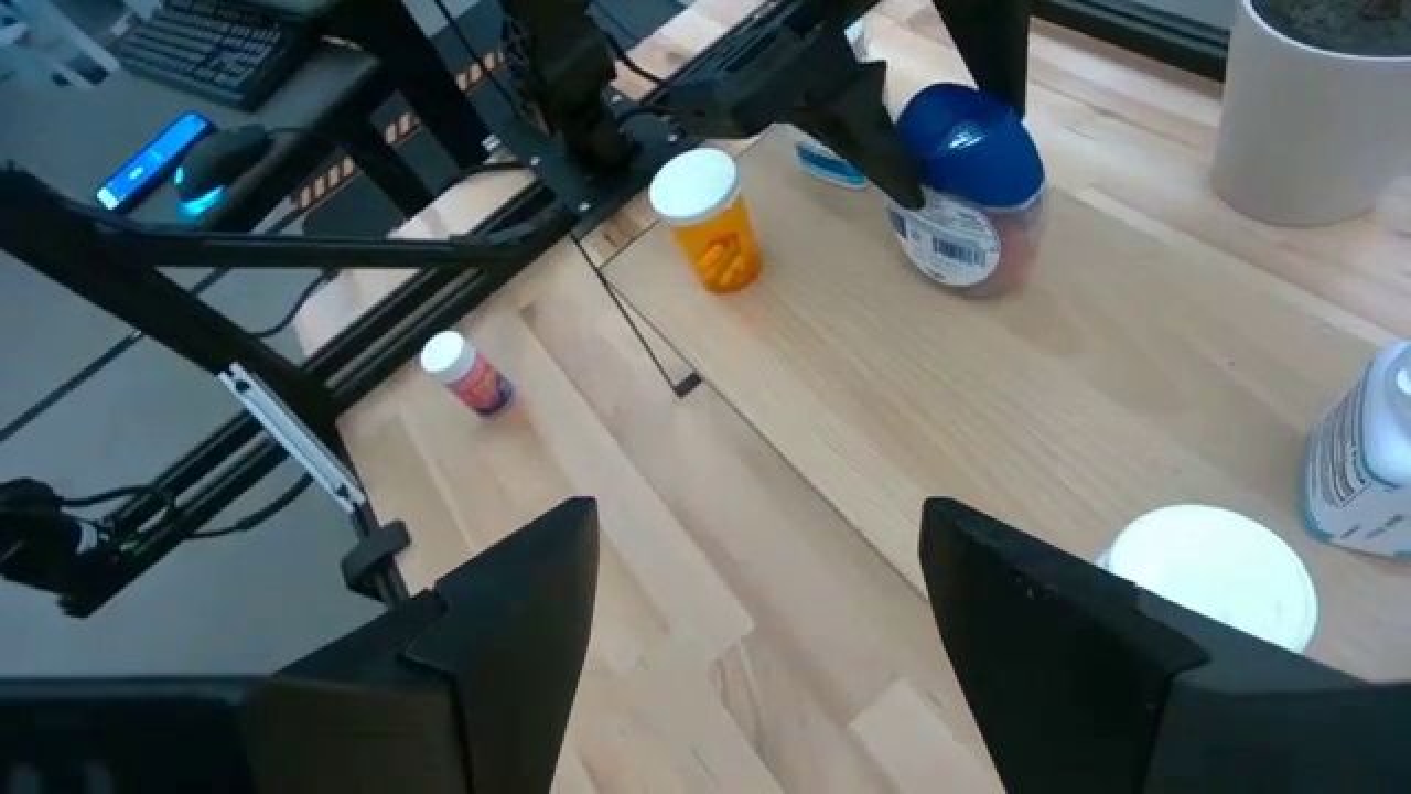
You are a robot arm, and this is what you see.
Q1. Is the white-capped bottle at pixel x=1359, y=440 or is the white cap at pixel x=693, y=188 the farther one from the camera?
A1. the white cap

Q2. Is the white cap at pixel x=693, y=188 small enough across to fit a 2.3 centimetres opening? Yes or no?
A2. no

